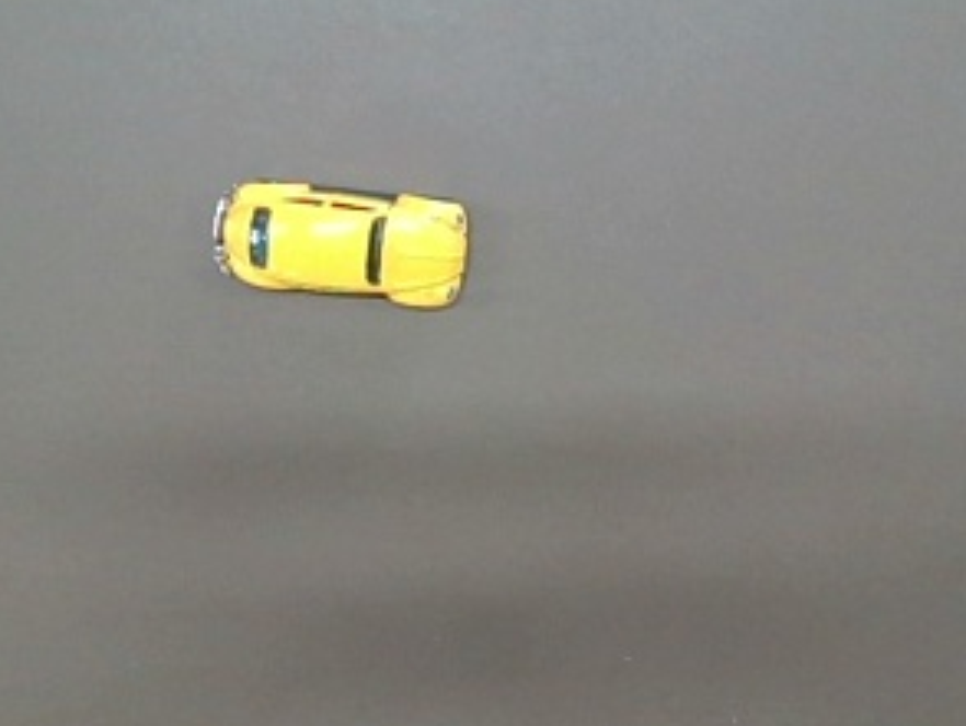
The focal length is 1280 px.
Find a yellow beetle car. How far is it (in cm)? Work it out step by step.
Pixel: (280, 234)
Opposite edges: (216, 228), (464, 257)
Apparent size = sqrt((464 - 216)^2 + (257 - 228)^2) = 250 px
True size: about 10.7 cm
Depth = focal length * true size / apparent size = 1280 * 10.7 / 250 = 54.8 cm
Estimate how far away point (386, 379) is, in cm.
58.3
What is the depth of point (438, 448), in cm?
58.9
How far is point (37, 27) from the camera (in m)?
0.553
